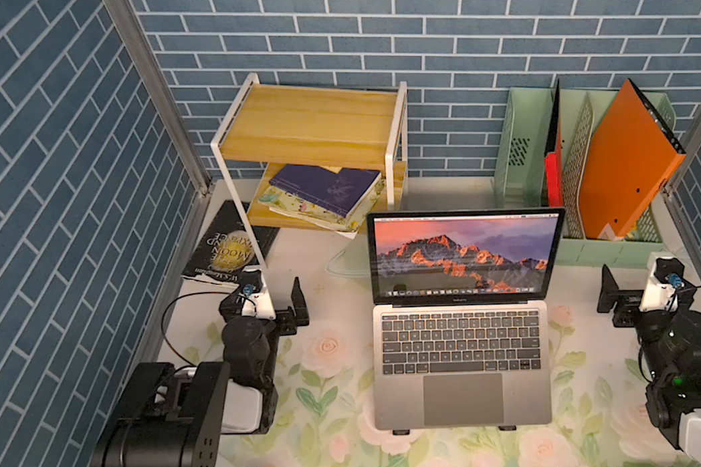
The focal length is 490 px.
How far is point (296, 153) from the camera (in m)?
0.809
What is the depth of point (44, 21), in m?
0.745
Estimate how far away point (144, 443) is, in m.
0.448
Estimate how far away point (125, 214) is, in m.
0.942
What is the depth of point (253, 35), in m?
0.974
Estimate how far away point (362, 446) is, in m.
0.832
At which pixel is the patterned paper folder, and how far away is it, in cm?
(583, 125), 106.0 cm
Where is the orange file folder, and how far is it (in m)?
(633, 148), 0.851 m
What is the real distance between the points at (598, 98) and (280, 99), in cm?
64.8
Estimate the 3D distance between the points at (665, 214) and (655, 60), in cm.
37.6
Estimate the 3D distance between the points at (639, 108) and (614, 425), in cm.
58.3
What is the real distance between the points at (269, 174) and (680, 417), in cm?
82.5
